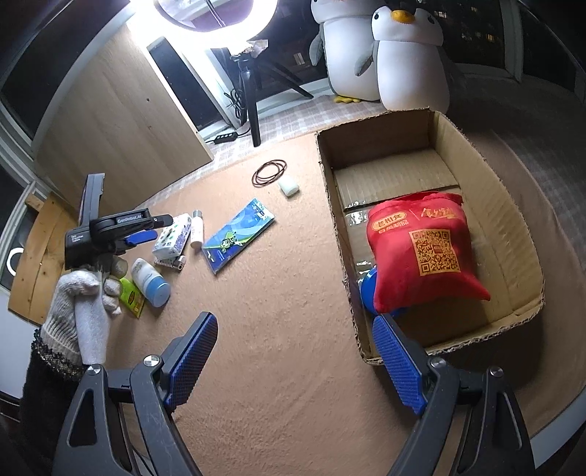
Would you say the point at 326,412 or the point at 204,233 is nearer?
the point at 326,412

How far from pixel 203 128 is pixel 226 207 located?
0.347m

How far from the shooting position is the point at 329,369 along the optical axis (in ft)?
0.627

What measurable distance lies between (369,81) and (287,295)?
385 mm

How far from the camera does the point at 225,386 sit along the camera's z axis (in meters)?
0.217

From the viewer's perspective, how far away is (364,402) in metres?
0.165

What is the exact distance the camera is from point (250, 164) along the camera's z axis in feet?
1.229

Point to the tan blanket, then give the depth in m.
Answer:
(278, 330), 0.226 m

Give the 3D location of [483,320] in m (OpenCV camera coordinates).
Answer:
(0.175, 0.061, 0.148)

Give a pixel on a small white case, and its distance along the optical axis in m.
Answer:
[288,187], 0.298 m

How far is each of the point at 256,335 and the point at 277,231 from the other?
12.8 centimetres

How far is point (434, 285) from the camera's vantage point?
13.7 centimetres

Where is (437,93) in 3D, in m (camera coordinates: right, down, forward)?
(0.204, -0.229, 0.210)

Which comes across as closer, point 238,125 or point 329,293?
point 329,293

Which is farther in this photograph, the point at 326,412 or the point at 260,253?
the point at 260,253

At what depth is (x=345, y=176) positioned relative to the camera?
276mm

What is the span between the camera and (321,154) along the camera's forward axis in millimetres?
233

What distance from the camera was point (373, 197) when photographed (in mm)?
248

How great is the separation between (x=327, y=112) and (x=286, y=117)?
3.65 inches
